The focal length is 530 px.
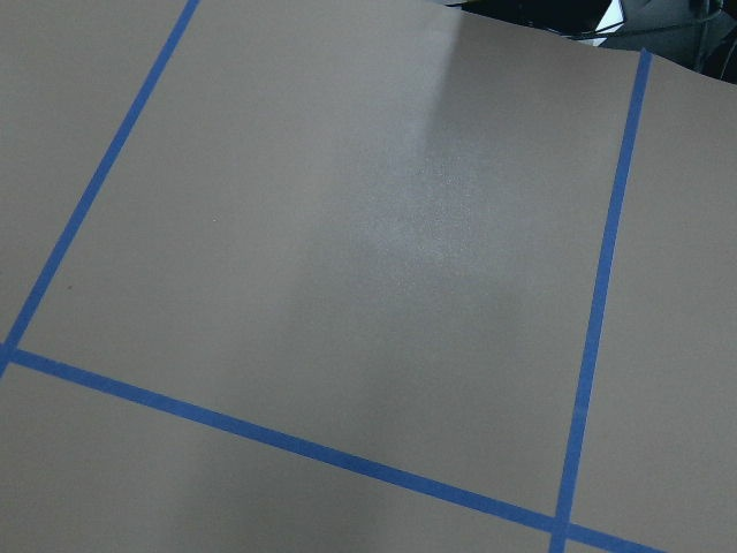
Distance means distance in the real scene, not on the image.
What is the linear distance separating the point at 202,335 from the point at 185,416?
5.8 centimetres

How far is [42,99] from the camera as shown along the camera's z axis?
1.460 ft

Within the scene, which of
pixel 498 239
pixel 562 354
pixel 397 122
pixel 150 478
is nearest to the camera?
pixel 150 478

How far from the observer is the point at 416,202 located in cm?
42.9

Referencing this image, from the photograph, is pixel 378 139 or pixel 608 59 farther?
pixel 608 59

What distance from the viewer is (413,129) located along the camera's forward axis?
0.450 meters

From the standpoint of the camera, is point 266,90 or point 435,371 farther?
point 266,90

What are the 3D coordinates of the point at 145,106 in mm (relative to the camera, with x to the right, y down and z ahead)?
(-188, -142, 447)

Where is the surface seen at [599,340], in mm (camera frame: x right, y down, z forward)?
(173, 50, 400)

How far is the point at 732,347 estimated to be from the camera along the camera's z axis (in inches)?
15.81

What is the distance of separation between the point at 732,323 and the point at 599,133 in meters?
0.185

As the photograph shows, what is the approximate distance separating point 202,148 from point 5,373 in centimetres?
22.1

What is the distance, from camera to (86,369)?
37.9cm

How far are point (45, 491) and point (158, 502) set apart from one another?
7.6 cm

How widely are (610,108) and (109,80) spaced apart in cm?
43.3

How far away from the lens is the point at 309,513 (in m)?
0.356

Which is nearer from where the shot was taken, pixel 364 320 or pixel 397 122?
pixel 364 320

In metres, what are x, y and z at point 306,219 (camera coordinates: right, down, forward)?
(-0.049, -0.044, 0.421)

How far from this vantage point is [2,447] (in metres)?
0.361

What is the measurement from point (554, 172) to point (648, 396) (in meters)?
0.190

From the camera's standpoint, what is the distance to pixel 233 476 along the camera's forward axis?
1.185 ft

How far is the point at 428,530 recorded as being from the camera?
35.5 centimetres

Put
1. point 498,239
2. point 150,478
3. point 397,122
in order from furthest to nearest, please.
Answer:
point 397,122
point 498,239
point 150,478
